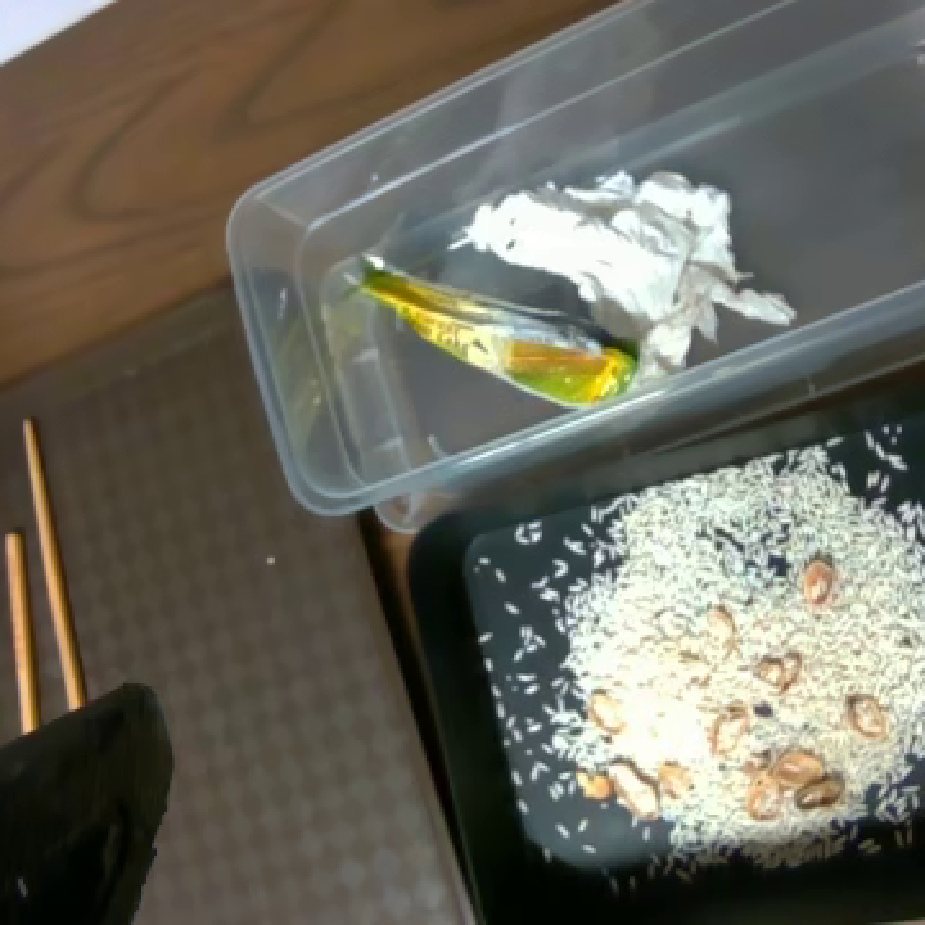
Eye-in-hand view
measured fingertip distance to the wrapper at (499, 335) = 286 mm
